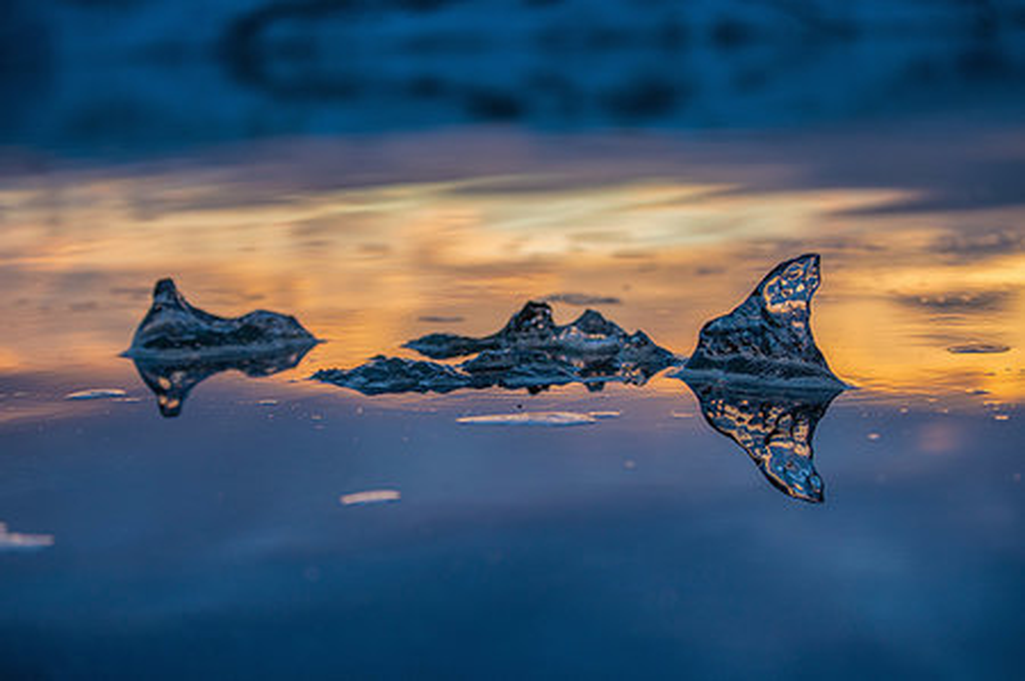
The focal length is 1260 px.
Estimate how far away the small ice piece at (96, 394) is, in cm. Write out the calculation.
Edges: (65, 396), (127, 392)
Physical size ≈ 23.0 cm
Size in pixels = √((127 − 65)² + (396 − 392)²) = 62 px
Depth = focal length × physical size ÷ size in pixels = 1260 × 23.0 ÷ 62 = 467.4 cm
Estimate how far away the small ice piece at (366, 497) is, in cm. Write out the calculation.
Edges: (339, 500), (401, 494)
Physical size ≈ 16.1 cm
Size in pixels = √((401 − 339)² + (500 − 494)²) = 62 px
Depth = focal length × physical size ÷ size in pixels = 1260 × 16.1 ÷ 62 = 327.2 cm
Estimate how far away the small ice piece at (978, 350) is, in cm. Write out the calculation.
Edges: (947, 349), (1010, 349)
Physical size ≈ 25.9 cm
Size in pixels = 1010 − 947 = 63 px
Depth = focal length × physical size ÷ size in pixels = 1260 × 25.9 ÷ 63 = 518.0 cm
